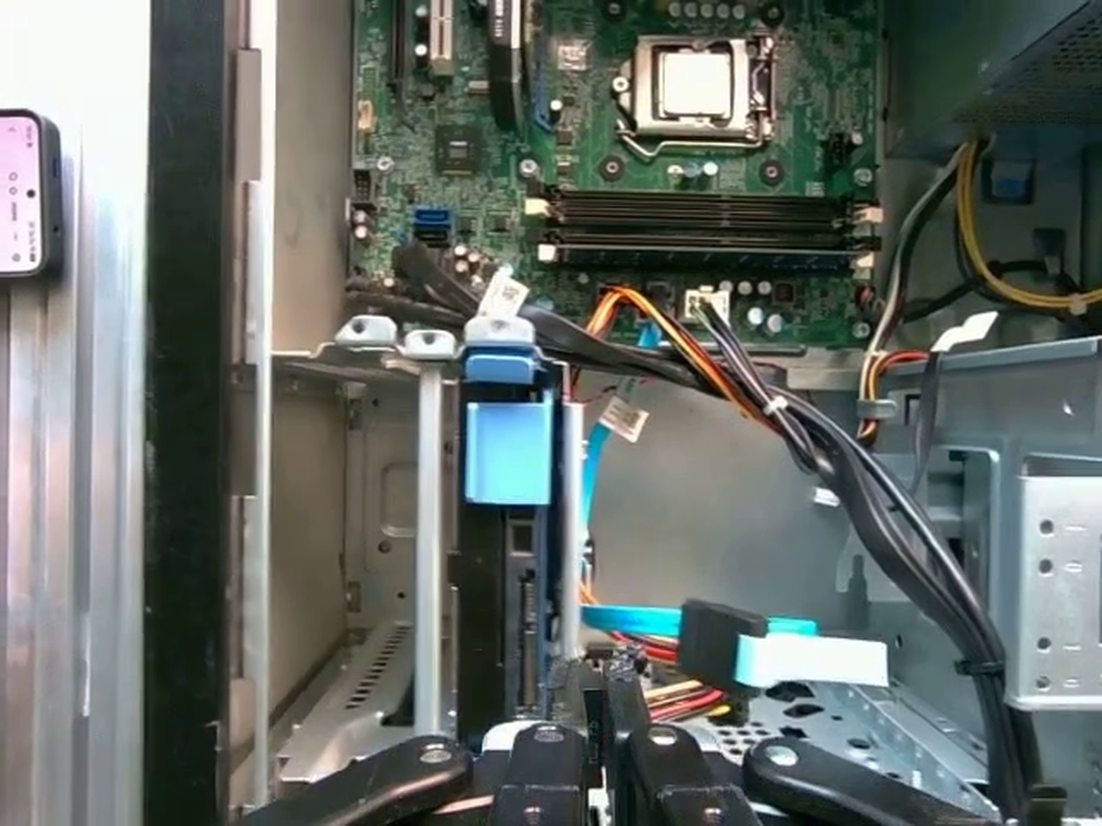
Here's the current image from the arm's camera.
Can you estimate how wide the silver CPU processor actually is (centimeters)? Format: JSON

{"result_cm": 4.9}

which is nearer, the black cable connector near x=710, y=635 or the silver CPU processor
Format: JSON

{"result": "black cable connector"}

